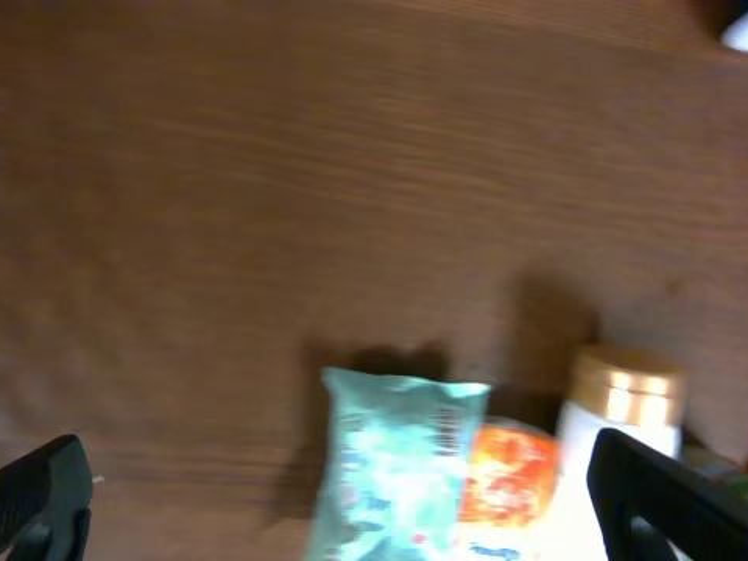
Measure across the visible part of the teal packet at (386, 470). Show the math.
Actual span ≈ 6.8 cm
Opposite edges: (328, 465), (464, 478)
Span in pixels = √((464 − 328)² + (478 − 465)²) = 137 px
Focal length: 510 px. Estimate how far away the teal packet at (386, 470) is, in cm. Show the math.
Depth = focal length × actual span ÷ span in pixels = 510 × 6.8 ÷ 137 = 25.3 cm
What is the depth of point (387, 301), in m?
0.275
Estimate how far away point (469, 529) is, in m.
0.258
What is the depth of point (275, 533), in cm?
27.9
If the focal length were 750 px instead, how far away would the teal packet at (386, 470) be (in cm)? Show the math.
Depth = focal length × actual span ÷ span in pixels = 750 × 6.8 ÷ 137 = 37.2 cm
